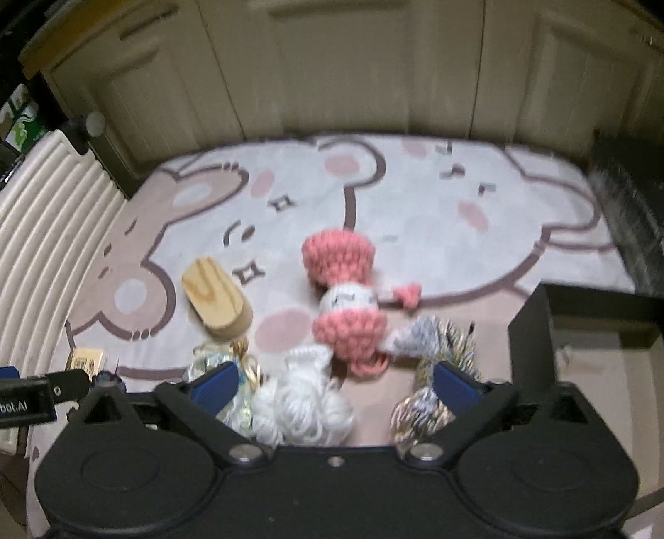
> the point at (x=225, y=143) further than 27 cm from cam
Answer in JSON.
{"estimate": true}
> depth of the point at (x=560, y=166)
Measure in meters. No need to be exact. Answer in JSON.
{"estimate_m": 0.34}
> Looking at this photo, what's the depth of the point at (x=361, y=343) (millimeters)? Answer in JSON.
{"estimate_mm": 212}
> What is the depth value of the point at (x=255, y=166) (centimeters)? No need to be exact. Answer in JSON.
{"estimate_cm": 40}
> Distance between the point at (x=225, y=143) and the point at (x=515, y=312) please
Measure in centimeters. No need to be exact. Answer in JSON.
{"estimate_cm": 48}
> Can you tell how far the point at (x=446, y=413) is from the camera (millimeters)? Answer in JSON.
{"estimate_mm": 174}
